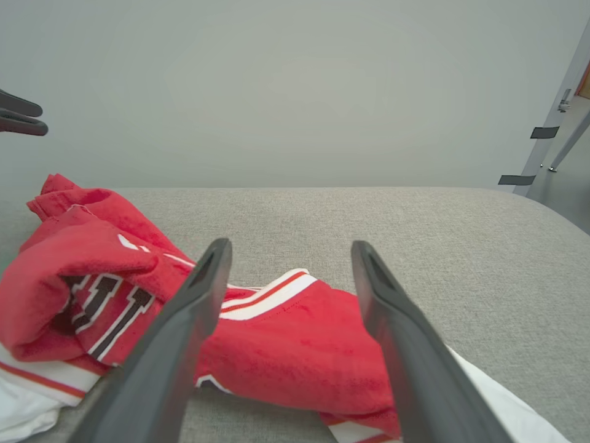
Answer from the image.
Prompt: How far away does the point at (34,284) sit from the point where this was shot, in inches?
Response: 4.8 inches

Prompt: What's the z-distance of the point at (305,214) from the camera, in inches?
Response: 12.9 inches

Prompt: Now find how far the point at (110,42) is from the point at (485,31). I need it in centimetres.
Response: 58.3 centimetres

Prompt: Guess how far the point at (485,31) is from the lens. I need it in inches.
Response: 17.6 inches

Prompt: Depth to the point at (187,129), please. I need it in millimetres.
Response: 549 millimetres

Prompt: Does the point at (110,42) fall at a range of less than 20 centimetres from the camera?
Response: Nope

